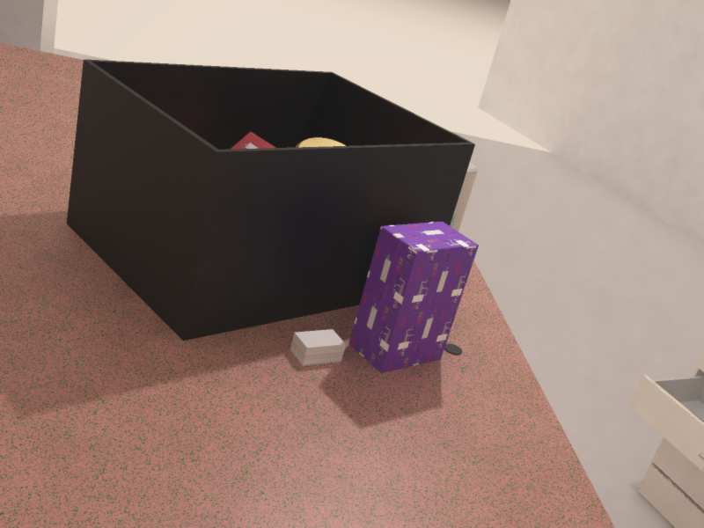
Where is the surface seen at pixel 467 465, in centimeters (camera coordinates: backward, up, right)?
(-82.9, -20.1, 11.5)

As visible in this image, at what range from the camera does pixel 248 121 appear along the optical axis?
120.5cm

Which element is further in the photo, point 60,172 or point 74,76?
point 74,76

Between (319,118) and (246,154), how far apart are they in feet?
1.53

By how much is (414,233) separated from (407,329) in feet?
0.35

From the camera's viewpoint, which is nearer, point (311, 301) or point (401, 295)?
point (401, 295)

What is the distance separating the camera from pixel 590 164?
18.500 feet

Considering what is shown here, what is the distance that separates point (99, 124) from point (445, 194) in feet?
1.45

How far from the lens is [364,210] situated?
1006 mm

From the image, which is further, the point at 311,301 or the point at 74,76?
the point at 74,76

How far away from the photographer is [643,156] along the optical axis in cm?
523.3

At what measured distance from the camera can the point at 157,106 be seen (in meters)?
1.10

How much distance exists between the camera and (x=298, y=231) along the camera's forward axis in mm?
948

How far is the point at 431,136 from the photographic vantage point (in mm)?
1133

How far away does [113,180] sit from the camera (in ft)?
3.24

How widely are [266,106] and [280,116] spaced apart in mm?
33

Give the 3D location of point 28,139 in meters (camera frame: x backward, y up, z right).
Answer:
(-1.330, 0.199, -0.516)

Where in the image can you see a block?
[318, 347]
